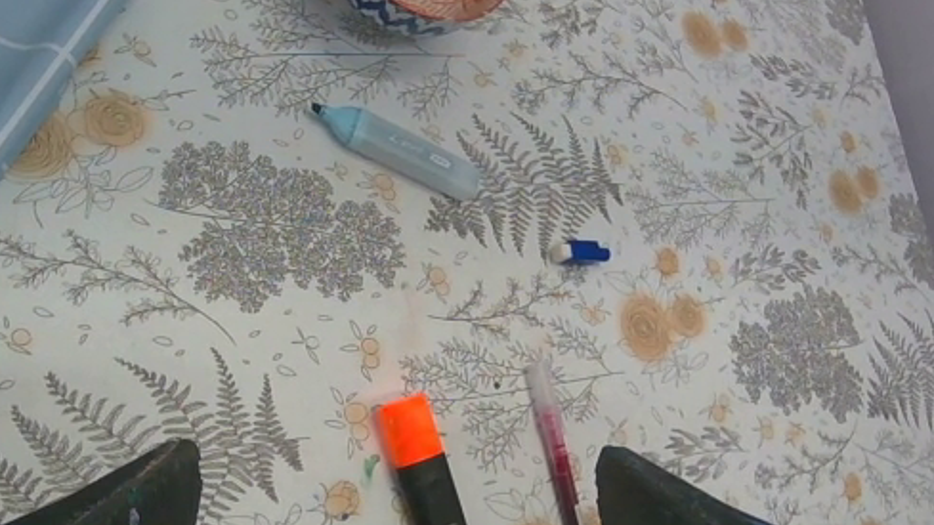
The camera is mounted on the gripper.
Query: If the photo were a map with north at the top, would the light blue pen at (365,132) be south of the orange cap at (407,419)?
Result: no
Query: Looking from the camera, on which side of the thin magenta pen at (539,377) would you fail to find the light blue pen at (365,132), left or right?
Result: right
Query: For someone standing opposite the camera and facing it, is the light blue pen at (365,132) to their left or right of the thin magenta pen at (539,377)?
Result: right
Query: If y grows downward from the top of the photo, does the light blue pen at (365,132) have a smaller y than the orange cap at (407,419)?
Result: yes
